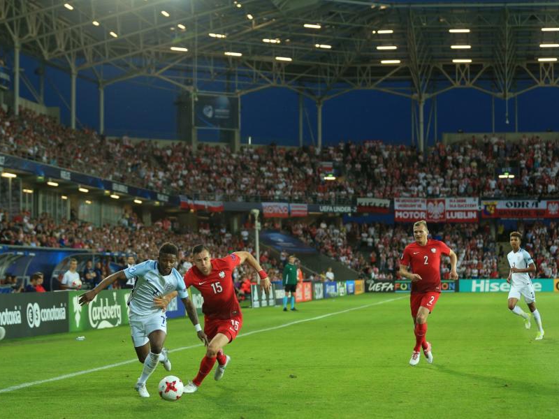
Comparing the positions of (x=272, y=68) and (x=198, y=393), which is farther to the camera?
(x=272, y=68)

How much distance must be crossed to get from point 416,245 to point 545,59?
5804 centimetres

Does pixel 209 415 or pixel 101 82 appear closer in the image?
pixel 209 415

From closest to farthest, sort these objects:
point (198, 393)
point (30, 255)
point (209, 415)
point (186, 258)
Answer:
1. point (209, 415)
2. point (198, 393)
3. point (30, 255)
4. point (186, 258)

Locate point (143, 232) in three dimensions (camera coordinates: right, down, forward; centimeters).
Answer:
(-823, 142, 5100)

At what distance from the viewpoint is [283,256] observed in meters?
58.7

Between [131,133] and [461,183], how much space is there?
26318 millimetres

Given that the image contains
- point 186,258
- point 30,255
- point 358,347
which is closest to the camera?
point 358,347

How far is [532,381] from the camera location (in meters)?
11.0

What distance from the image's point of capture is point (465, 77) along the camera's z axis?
72572 millimetres

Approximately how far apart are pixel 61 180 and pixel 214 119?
25242 mm

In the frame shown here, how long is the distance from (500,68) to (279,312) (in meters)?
45.9

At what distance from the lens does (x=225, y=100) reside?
66827 millimetres

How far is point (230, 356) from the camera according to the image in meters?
15.2

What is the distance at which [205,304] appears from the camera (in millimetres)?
10722

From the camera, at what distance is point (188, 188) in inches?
2410

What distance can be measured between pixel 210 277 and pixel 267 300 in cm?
2800

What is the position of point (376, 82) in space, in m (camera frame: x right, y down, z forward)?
(8.01, -10.50, 69.66)

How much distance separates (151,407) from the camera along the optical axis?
936 cm

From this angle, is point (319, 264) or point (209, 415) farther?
point (319, 264)

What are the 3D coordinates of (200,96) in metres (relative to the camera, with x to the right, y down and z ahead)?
(-6.17, -8.91, 66.08)

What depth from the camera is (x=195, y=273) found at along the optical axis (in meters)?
10.6

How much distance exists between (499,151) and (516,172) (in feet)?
8.32
